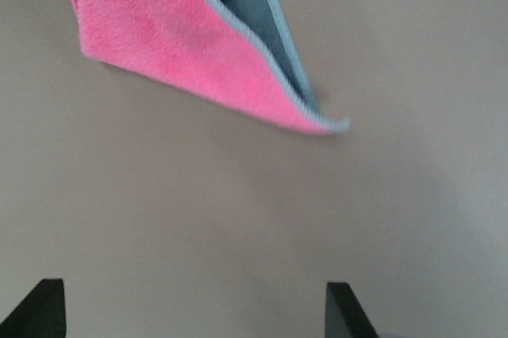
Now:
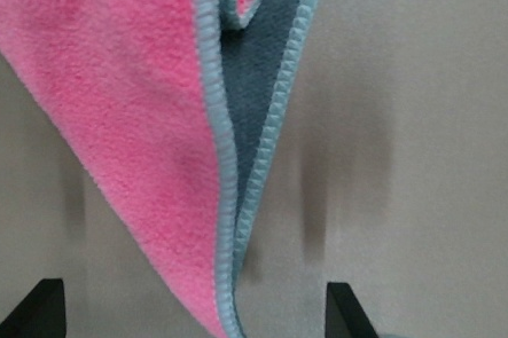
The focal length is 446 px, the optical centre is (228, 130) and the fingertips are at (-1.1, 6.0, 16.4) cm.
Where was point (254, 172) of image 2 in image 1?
[284, 46]
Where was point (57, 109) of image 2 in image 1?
[174, 78]
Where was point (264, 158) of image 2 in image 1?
[285, 35]
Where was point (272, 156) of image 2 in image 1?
[288, 32]
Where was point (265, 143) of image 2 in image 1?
[280, 27]
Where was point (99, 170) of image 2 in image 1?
[211, 92]
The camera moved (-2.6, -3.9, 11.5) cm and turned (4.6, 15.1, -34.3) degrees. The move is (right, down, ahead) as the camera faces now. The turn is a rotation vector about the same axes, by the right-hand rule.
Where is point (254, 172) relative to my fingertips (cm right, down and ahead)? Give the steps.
Match in image 1: (284, 46)
Lens distortion: small
Corrected for the turn = (284, 46) rotated by (-4.6, -15.1, 34.3) degrees = (199, 93)
Disparity in y = 93 − 172 = -79 px
Pixels from centre = 93 − 130 = -37 px
Depth = (focal length × move down − pixels from centre × move ahead) / disparity = (446 × (-3.9) − (-37) × 11.5) / (-79) = (-1739.4 − (-425.5)) / (-79) = -1313.9 / (-79) = 16.6 cm
Right of the camera = (x − centre x) × depth / focal length = (254 − 228) × 16.6 / 446 = 1.0 cm
Down from the camera = (y − centre y) × depth / focal length = (172 − 130) × 16.6 / 446 = 1.6 cm
From the fingertips = (right, down, depth) − fingertips = (1.0, 1.6, 16.6) − (-1.1, 6.0, 16.4) = (2.1, -4.4, 0.2) cm
Between the fingers? no
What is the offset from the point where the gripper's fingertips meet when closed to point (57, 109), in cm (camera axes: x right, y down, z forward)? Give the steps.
Match in image 1: (174, 78)
Lens distortion: small
Corrected for the turn = (174, 78) rotated by (-4.6, -15.1, 34.3) degrees = (88, 52)
Disparity in y = 52 − 109 = -57 px
Pixels from centre = 52 − 130 = -78 px
Depth = (focal length × move down − pixels from centre × move ahead) / disparity = (446 × (-3.9) − (-78) × 11.5) / (-57) = (-1739.4 − (-897)) / (-57) = -842.4 / (-57) = 14.8 cm
Right of the camera = (x − centre x) × depth / focal length = (57 − 228) × 14.8 / 446 = -5.7 cm
Down from the camera = (y − centre y) × depth / focal length = (109 − 130) × 14.8 / 446 = -0.7 cm
From the fingertips = (right, down, depth) − fingertips = (-5.7, -0.7, 14.8) − (-1.1, 6.0, 16.4) = (-4.6, -6.7, -1.6) cm
Between the fingers? no
